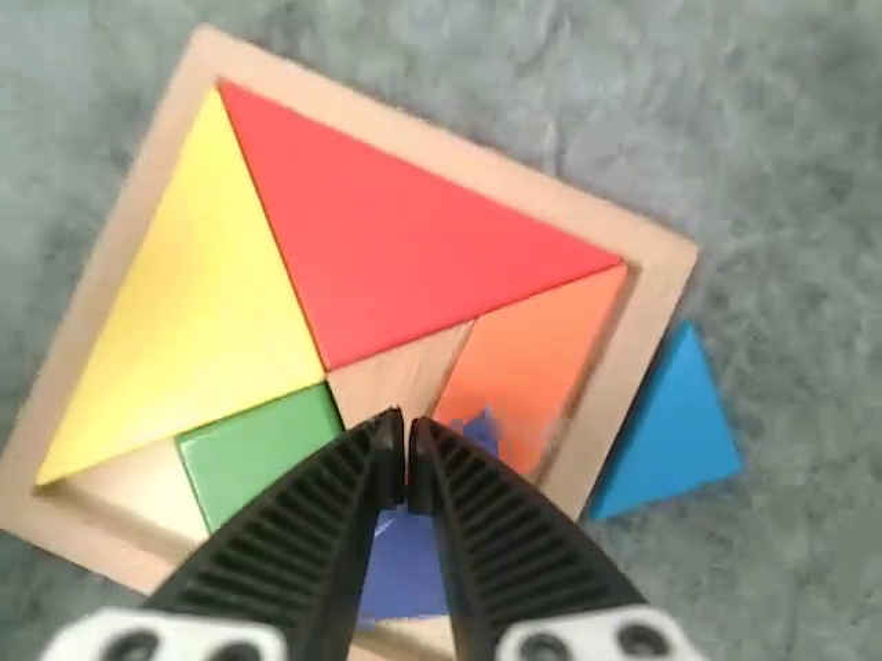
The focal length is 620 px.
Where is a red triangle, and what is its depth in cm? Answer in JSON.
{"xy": [401, 234], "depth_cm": 13.5}
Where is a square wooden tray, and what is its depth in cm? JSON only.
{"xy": [662, 295], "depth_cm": 13.6}
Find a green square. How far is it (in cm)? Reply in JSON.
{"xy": [263, 462], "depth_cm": 13.5}
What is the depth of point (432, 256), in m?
0.135
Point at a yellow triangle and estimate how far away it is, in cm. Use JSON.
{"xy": [195, 295], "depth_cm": 13.7}
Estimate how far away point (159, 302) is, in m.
0.138
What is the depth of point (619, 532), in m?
0.145
